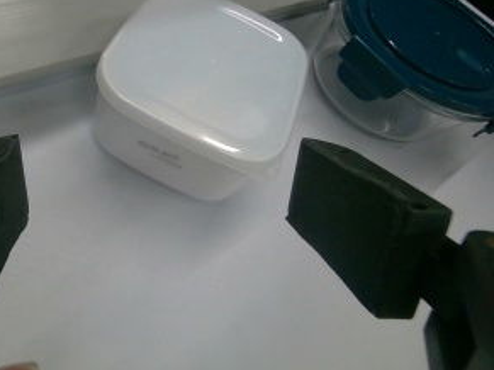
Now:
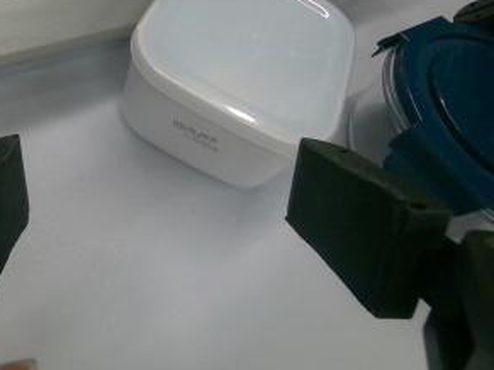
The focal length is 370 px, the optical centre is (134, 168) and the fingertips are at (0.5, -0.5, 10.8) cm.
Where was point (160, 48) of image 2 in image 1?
[123, 75]
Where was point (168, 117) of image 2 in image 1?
[134, 138]
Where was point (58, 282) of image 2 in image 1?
[33, 294]
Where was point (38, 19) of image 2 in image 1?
[15, 48]
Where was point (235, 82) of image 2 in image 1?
[193, 104]
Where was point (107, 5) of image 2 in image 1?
[81, 34]
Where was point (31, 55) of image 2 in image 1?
[8, 81]
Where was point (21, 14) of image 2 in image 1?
out of view
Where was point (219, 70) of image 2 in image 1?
[178, 94]
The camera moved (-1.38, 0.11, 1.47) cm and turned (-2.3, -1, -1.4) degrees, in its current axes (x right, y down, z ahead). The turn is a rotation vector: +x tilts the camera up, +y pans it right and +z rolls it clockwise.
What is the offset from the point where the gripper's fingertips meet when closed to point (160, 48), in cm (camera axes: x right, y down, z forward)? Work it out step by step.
Match in image 1: (123, 75)
Lens distortion: small
Corrected for the turn = (123, 75) rotated by (2.3, 1, 1.4) degrees = (132, 59)
Shift in x = 132 - 160 = -28 px
Pixels from centre = 132 - 134 = -2 px
Depth = (focal length * move right - pixels from centre * move ahead) / shift = (370 * (-1.38) - (-2) * 1.47) / (-28) = (-510.6 - (-2.94)) / (-28) = -507.66 / (-28) = 18.1 cm
Right of the camera = (x - centre x) * depth / focal length = (160 - 134) * 18.1 / 370 = 1.3 cm
Down from the camera = (y - centre y) * depth / focal length = (48 - 168) * 18.1 / 370 = -5.9 cm
Offset = (right, down, depth) - fingertips = (1.3, -5.9, 18.1) - (0.5, -0.5, 10.8) = (0.8, -5.4, 7.3) cm
Is that point where the fingertips would close? no
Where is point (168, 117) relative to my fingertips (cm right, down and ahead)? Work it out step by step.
Match in image 1: (134, 138)
Lens distortion: small
Corrected for the turn = (134, 138) rotated by (2.3, 1, 1.4) degrees = (141, 123)
Shift in x = 141 - 168 = -27 px
Pixels from centre = 141 - 134 = 7 px
Depth = (focal length * move right - pixels from centre * move ahead) / shift = (370 * (-1.38) - 7 * 1.47) / (-27) = (-510.6 - 10.29) / (-27) = -520.89 / (-27) = 19.3 cm
Right of the camera = (x - centre x) * depth / focal length = (168 - 134) * 19.3 / 370 = 1.8 cm
Down from the camera = (y - centre y) * depth / focal length = (117 - 168) * 19.3 / 370 = -2.7 cm
Offset = (right, down, depth) - fingertips = (1.8, -2.7, 19.3) - (0.5, -0.5, 10.8) = (1.3, -2.2, 8.5) cm
Is that point where the fingertips would close? no
